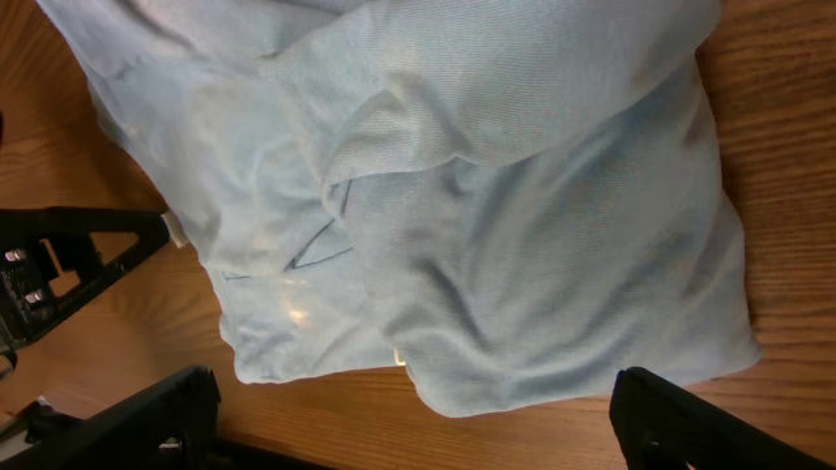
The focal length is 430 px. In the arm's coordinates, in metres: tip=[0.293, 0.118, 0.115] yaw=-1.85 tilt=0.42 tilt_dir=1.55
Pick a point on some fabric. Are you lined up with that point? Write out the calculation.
Fabric: pixel (431, 162)
Spot straight below the gripper: (509, 207)
Gap right in the picture: about -0.033 m
Gap up in the picture: about 0.016 m
Picture right, in the arm's axes = (cos(yaw), sin(yaw)) = (cos(-1.85), sin(-1.85)) = (-0.276, -0.961)
Picture up, in the arm's axes = (-sin(yaw), cos(yaw)) = (0.961, -0.276)
Move = gap right * picture right + gap up * picture up = -0.033 * (-0.276, -0.961) + 0.016 * (0.961, -0.276) = (0.024, 0.027) m
Goal = tip + move = (0.293, 0.118) + (0.024, 0.027) = (0.317, 0.145) m
Distance to move = sqrt(0.024^2 + 0.027^2) = 0.036 m
Lined up (within 0.02 m)? 0.036 >= 0.02, so no
